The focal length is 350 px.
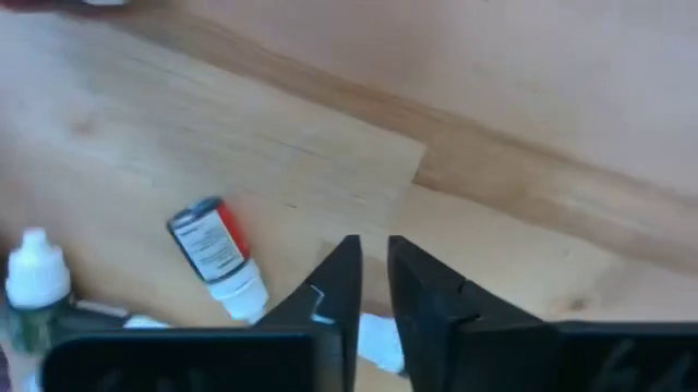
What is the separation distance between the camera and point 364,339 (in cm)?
13.8

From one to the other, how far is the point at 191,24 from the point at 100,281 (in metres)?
0.106

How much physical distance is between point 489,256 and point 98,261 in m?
0.146

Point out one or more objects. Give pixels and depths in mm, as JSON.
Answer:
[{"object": "red-labelled bottle", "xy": [216, 256], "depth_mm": 111}]

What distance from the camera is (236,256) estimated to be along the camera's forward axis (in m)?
0.114

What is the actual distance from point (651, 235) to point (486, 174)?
5.9 centimetres

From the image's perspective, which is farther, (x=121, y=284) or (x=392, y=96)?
(x=121, y=284)

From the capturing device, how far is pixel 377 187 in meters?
0.117

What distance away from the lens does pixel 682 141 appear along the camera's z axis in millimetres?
104

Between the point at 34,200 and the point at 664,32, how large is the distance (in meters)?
0.208

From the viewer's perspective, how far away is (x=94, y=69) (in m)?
0.110

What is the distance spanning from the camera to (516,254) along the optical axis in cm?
12.1

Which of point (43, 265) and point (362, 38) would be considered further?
point (43, 265)

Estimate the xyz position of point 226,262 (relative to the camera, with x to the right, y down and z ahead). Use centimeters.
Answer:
(-3.9, 2.1, 11.2)

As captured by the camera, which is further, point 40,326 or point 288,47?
point 40,326

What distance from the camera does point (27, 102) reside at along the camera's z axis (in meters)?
0.116

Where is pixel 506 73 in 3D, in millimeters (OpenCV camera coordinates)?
(45, -35, 101)

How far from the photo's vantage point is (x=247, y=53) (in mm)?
105
